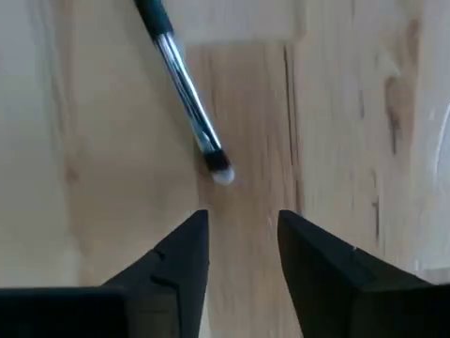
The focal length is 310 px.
The makeup brush at (158,36) lies to the gripper's left.
For the arm to point straight at the dark brush handle at (156,15), its up/down shift in the gripper's own frame is 69 mm up.
The horizontal and vertical correction to target the silver ferrule at (208,142) is 15 mm left and 24 mm up.
The approach-axis offset between the TCP and the silver ferrule at (208,142) is 16 mm.
